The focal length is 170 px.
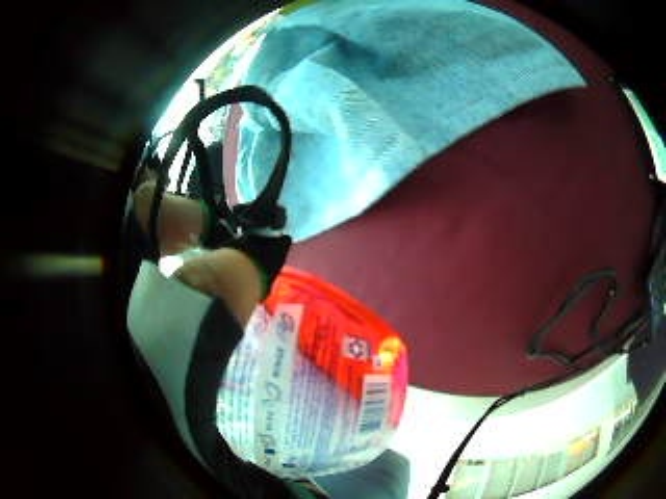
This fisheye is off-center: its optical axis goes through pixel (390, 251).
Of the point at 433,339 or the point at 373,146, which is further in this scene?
the point at 433,339

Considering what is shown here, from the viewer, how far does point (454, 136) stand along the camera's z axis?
90 millimetres

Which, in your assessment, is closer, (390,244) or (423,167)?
(423,167)

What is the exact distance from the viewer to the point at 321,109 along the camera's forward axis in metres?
0.07

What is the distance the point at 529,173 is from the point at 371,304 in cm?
20.9

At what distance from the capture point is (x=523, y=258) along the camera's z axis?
0.344 ft

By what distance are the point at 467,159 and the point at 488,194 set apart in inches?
1.09

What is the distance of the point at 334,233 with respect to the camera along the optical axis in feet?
0.59

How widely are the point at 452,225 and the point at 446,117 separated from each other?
79 mm

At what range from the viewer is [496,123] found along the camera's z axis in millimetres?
75

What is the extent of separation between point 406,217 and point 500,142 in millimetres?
90

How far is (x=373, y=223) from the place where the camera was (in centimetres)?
15.1

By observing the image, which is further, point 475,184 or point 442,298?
point 442,298

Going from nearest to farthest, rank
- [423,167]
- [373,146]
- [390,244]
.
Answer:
[373,146] < [423,167] < [390,244]

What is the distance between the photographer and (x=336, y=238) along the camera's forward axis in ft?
0.60

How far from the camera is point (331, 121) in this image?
76mm

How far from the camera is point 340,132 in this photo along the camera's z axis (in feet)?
0.26

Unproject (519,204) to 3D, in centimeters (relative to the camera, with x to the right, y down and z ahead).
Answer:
(8.8, -3.2, 9.2)

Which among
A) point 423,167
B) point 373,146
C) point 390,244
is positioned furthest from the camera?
point 390,244

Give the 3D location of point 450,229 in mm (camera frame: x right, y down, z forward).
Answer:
(45, -16, 123)

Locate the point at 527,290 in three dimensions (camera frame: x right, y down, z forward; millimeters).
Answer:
(117, 33, 112)

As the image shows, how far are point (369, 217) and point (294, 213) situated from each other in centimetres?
9.3

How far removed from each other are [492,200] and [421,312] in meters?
0.13
